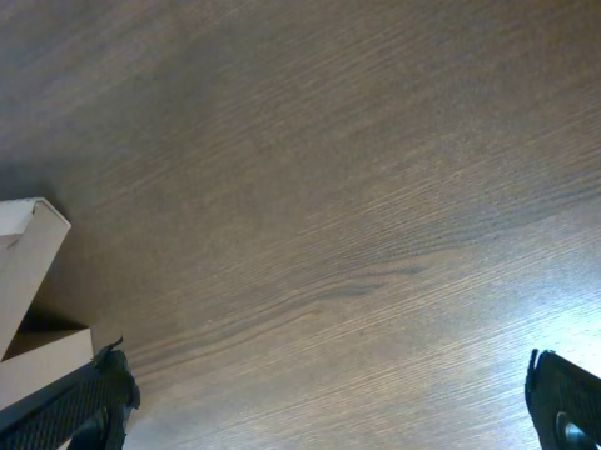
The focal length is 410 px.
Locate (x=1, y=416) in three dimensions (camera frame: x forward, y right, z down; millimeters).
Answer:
(68, -47, 30)

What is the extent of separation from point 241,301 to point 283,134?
16.0 centimetres

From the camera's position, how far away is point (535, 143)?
32.1 centimetres

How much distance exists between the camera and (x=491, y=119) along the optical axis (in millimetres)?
328

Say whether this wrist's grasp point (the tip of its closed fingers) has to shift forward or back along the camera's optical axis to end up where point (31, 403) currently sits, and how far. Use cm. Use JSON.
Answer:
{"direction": "back", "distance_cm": 2.3}

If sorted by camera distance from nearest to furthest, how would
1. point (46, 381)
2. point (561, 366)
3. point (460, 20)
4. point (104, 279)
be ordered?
point (561, 366) → point (460, 20) → point (46, 381) → point (104, 279)

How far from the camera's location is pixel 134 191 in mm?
405

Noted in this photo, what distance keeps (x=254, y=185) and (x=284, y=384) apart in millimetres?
186

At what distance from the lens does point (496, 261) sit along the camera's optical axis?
0.332m

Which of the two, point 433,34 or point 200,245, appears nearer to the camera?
point 433,34

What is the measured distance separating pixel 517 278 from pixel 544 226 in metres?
0.048

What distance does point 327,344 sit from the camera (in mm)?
369

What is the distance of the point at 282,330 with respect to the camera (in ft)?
1.238

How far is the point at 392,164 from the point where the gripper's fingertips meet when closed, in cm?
27.8

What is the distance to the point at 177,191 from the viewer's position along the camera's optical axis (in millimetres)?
395

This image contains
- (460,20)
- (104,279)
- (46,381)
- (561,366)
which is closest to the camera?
(561,366)

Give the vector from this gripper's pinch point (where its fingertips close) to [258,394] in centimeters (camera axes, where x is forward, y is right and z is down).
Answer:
(29.1, -4.6, 12.5)

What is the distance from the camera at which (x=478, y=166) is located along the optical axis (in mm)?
332

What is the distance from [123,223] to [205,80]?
0.522 feet

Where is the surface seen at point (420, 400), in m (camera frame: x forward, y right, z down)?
(0.352, 0.106, 0.156)

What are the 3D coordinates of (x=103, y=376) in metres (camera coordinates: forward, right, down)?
(0.087, -0.040, 0.031)

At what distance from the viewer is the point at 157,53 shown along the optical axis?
0.393 metres

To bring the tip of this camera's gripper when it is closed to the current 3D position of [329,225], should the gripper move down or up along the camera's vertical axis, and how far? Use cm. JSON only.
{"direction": "up", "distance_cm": 3.4}

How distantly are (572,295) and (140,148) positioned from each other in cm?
41.0

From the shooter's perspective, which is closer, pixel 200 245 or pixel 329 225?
pixel 329 225
